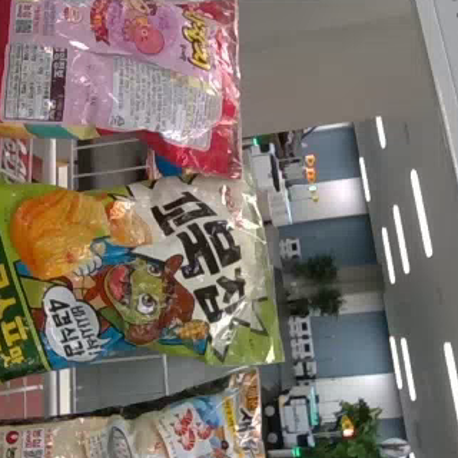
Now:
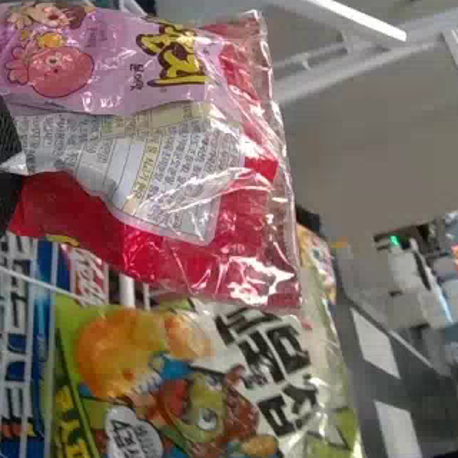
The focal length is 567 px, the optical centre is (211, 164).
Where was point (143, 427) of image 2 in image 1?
[81, 307]
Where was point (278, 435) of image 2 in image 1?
[210, 321]
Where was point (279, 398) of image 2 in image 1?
[213, 288]
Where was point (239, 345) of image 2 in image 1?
[179, 236]
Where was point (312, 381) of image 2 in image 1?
[242, 273]
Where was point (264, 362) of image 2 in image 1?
[201, 254]
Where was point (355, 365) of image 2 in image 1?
hidden
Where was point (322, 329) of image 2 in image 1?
[253, 227]
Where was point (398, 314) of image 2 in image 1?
hidden
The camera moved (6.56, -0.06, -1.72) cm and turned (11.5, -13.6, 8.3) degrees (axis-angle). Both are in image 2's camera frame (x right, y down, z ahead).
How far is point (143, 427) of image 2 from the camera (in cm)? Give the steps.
Match in image 1: (81, 307)
Lens distortion: small
Without the rotation = (81, 307) rotated by (-11.5, 13.6, -8.3) degrees = (245, 440)
Disparity in x = 245 - 143 = 102 px
Pixels from centre = 245 - 211 = 34 px
Depth = (focal length * move right - pixels from centre * move ahead) / disparity = (567 * 6.56 - 34 * (-1.72)) / 102 = (3719.52 - (-58.48)) / 102 = 3778 / 102 = 37.0 cm
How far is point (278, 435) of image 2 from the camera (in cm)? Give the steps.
Match in image 1: (210, 321)
Lens distortion: small
Without the rotation = (210, 321) rotated by (-11.5, 13.6, -8.3) degrees = (388, 449)
Disparity in x = 388 - 278 = 110 px
Pixels from centre = 388 - 211 = 177 px
Depth = (focal length * move right - pixels from centre * move ahead) / disparity = (567 * 6.56 - 177 * (-1.72)) / 110 = (3719.52 - (-304.44)) / 110 = 4023.96 / 110 = 36.6 cm
